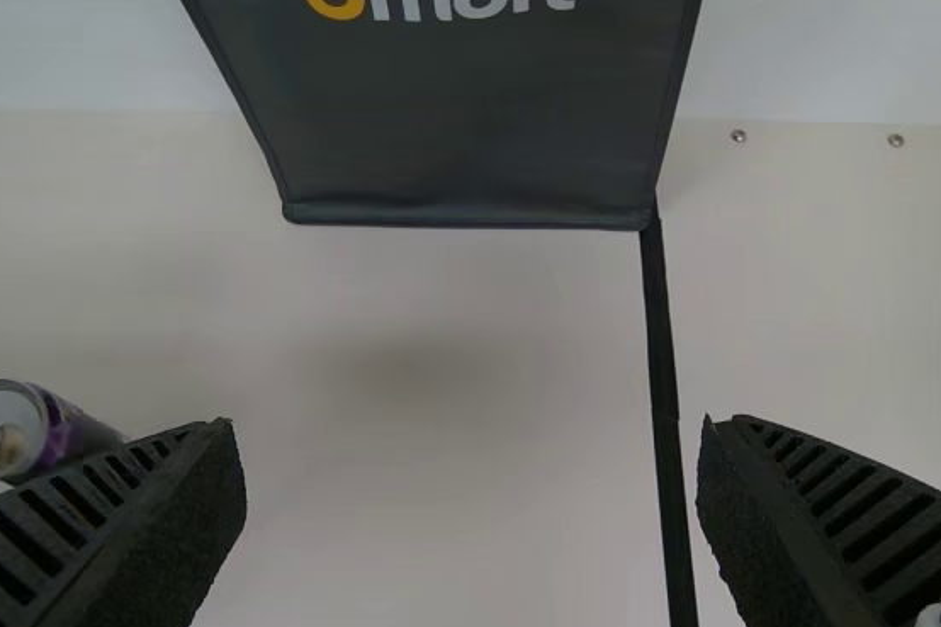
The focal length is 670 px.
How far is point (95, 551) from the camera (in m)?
0.079
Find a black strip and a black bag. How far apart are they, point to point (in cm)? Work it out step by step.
Black strip: at (681, 571), depth ≈ 42.5 cm
Black bag: at (447, 106), depth ≈ 43.3 cm
Difference across the image ≈ 33.6 cm
Depth difference = 43.3 - 42.5 = 0.8 cm
Total distance = √(difference across the image² + depth difference²) = √(33.6² + 0.8²) = 33.6 cm
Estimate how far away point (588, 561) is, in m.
0.427
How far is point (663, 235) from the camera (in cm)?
53.7
